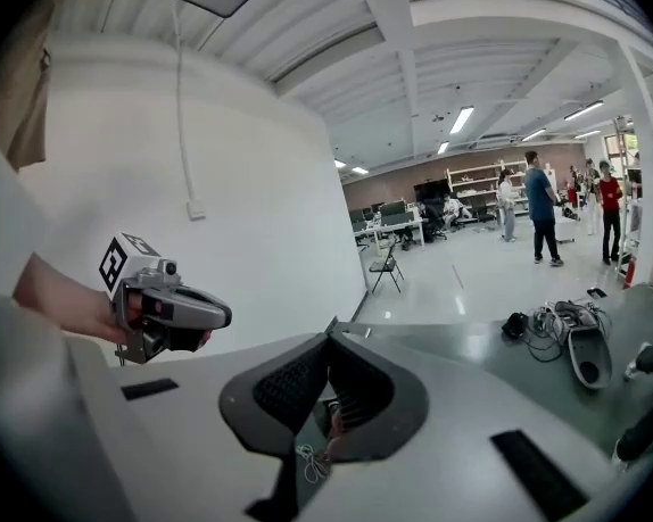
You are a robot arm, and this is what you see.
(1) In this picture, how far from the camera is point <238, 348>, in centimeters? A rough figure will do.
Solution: 89 centimeters
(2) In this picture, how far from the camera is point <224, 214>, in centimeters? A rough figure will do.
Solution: 90 centimeters
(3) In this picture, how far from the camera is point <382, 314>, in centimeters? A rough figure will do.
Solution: 222 centimeters
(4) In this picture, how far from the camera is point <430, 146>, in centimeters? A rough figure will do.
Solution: 395 centimeters
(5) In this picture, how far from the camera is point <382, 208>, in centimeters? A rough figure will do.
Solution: 404 centimeters
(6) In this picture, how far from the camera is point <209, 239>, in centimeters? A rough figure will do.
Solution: 82 centimeters
